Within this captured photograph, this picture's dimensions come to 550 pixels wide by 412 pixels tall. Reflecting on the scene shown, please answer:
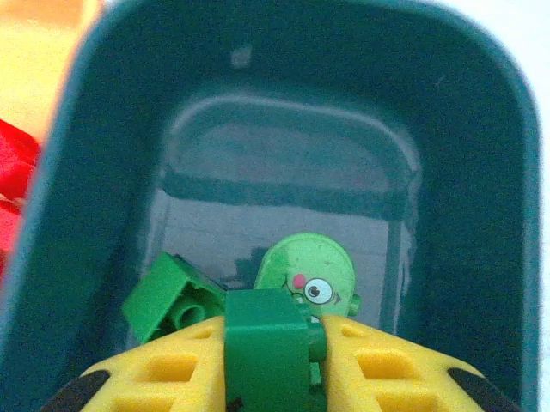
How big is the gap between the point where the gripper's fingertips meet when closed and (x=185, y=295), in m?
0.063

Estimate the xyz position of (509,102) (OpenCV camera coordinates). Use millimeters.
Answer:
(87, -38, 122)

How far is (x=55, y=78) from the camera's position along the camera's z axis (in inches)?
7.38

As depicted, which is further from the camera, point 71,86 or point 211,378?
point 71,86

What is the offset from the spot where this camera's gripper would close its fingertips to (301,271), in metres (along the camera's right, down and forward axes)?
(0.011, -0.009, 0.043)

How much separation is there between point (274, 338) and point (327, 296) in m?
0.065

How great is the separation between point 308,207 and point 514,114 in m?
0.094

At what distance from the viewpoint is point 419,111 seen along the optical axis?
6.50 inches

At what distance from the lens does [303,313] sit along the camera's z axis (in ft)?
0.288

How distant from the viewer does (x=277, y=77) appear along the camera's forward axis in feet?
0.555

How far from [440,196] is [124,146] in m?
0.147

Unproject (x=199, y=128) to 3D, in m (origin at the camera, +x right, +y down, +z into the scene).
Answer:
(-0.038, -0.042, 0.180)

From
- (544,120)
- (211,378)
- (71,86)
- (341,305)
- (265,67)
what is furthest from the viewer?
(544,120)

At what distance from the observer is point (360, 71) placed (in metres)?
0.157

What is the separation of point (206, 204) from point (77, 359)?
3.43 inches

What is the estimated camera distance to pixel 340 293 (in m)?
0.134

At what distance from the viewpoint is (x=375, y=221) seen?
0.570 ft

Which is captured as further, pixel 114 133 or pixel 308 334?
pixel 114 133

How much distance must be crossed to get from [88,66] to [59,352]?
0.340 ft

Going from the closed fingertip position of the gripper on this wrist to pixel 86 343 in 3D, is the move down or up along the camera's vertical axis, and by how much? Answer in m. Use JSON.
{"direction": "down", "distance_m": 0.022}

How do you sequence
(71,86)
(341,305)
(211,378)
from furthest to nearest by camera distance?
(341,305)
(71,86)
(211,378)

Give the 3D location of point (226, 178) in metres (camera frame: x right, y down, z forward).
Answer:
(-0.023, -0.015, 0.177)

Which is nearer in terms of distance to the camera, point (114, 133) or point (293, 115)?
point (114, 133)

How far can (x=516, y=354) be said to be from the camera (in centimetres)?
10.4

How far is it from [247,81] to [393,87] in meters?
0.072

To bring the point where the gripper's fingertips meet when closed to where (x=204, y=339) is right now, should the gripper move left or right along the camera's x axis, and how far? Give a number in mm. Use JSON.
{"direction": "left", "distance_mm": 17}

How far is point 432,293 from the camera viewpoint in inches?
6.07
